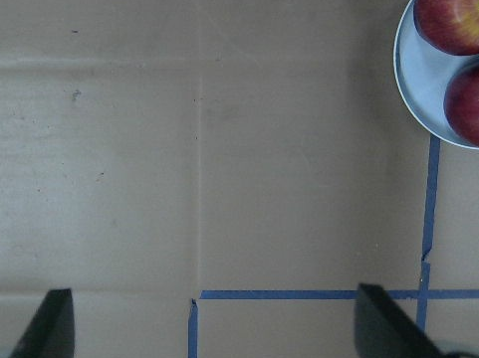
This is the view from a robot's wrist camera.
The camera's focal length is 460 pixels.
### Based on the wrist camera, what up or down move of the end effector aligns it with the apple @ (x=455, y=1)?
Up 14.0 cm

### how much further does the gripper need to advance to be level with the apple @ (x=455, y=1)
Roughly 22.1 cm

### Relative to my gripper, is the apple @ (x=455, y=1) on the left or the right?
Right

